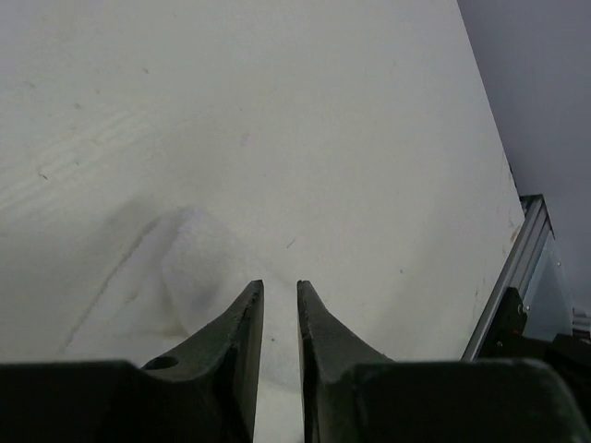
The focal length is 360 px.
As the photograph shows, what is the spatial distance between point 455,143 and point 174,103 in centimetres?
34.6

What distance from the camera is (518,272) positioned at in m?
0.543

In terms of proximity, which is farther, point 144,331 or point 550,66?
point 550,66

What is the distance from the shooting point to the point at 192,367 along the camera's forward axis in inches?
2.62

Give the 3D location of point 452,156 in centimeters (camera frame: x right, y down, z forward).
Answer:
(18.2, -8.2, 43.1)

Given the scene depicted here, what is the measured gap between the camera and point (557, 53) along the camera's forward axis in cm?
47.2

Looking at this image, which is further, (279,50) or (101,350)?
(279,50)

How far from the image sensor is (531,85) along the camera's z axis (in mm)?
512

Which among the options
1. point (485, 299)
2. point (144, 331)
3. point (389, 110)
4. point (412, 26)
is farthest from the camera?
point (485, 299)

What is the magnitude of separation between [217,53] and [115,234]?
134mm

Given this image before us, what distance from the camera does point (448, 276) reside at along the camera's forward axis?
1.370 ft

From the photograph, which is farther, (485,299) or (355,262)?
(485,299)

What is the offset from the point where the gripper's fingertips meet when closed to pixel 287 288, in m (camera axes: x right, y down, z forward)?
(-0.002, 0.023, 0.119)

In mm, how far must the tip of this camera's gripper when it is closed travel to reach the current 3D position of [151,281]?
96

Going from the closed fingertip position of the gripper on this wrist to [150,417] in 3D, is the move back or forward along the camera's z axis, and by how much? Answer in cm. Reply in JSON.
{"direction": "back", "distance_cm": 11.0}

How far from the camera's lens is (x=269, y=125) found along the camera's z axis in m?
0.261

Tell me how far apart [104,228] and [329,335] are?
0.154 metres

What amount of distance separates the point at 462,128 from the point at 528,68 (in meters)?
0.162

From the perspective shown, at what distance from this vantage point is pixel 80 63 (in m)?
0.185

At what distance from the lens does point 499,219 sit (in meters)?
0.513

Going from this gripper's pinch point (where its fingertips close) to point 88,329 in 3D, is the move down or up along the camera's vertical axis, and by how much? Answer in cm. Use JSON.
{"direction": "down", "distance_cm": 3.0}

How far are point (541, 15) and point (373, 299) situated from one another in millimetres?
434

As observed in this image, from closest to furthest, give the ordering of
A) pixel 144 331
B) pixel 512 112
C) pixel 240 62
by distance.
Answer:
1. pixel 144 331
2. pixel 240 62
3. pixel 512 112

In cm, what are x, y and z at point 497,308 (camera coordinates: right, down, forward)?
(27.0, 11.6, 49.2)

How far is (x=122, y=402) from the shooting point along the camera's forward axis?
32 millimetres

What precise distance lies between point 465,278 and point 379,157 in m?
0.211

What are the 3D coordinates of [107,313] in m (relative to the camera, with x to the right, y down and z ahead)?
(-0.103, 0.047, 0.190)
